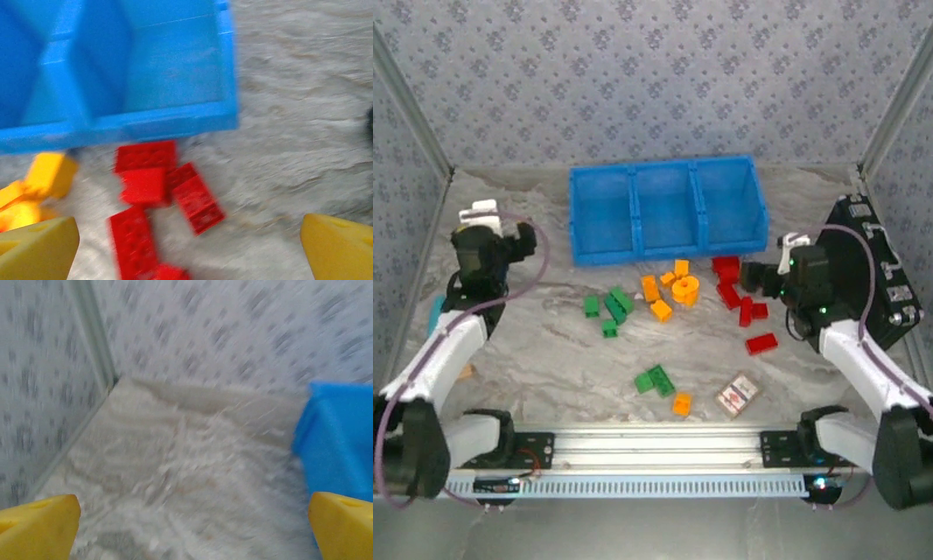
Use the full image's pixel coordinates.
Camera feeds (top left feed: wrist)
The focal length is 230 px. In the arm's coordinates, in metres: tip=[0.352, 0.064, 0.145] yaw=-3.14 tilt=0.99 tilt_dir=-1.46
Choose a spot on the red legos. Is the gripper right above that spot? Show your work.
Red legos: at (146, 175)
Going straight down, the gripper lands at: (215, 253)
Gap right in the picture ≈ -0.058 m
Gap up in the picture ≈ 0.065 m
Picture right, in the arm's axes = (cos(yaw), sin(yaw)) = (cos(-3.14), sin(-3.14)) = (-1.000, -0.002)
Picture up, in the arm's axes = (-sin(yaw), cos(yaw)) = (0.002, -1.000)
Move = gap right × picture right + gap up × picture up = -0.058 × (-1.000, -0.002) + 0.065 × (0.002, -1.000) = (0.058, -0.065) m
New position = tip + move = (0.352, 0.064) + (0.058, -0.065) = (0.410, -0.001) m
Length of the move = √(0.058² + (-0.065)²) = 0.087 m
Lined up (within 0.02 m)? 0.087 ≥ 0.02, so no
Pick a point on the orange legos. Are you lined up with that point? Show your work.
Orange legos: at (41, 175)
Going straight down, the gripper lands at: (215, 253)
Gap right in the picture ≈ -0.173 m
Gap up in the picture ≈ 0.074 m
Picture right, in the arm's axes = (cos(yaw), sin(yaw)) = (cos(-3.14), sin(-3.14)) = (-1.000, -0.002)
Picture up, in the arm's axes = (-sin(yaw), cos(yaw)) = (0.002, -1.000)
Move = gap right × picture right + gap up × picture up = -0.173 × (-1.000, -0.002) + 0.074 × (0.002, -1.000) = (0.173, -0.074) m
New position = tip + move = (0.352, 0.064) + (0.173, -0.074) = (0.525, -0.010) m
Length of the move = √(0.173² + (-0.074)²) = 0.188 m
Lined up (within 0.02 m)? 0.188 ≥ 0.02, so no
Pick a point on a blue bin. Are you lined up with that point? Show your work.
Blue bin: at (146, 125)
Going straight down, the gripper lands at: (215, 253)
Gap right in the picture ≈ -0.055 m
Gap up in the picture ≈ 0.110 m
Picture right, in the arm's axes = (cos(yaw), sin(yaw)) = (cos(-3.14), sin(-3.14)) = (-1.000, -0.002)
Picture up, in the arm's axes = (-sin(yaw), cos(yaw)) = (0.002, -1.000)
Move = gap right × picture right + gap up × picture up = -0.055 × (-1.000, -0.002) + 0.110 × (0.002, -1.000) = (0.055, -0.110) m
New position = tip + move = (0.352, 0.064) + (0.055, -0.110) = (0.407, -0.046) m
Length of the move = √(0.055² + (-0.110)²) = 0.123 m
Lined up (within 0.02 m)? 0.123 ≥ 0.02, so no
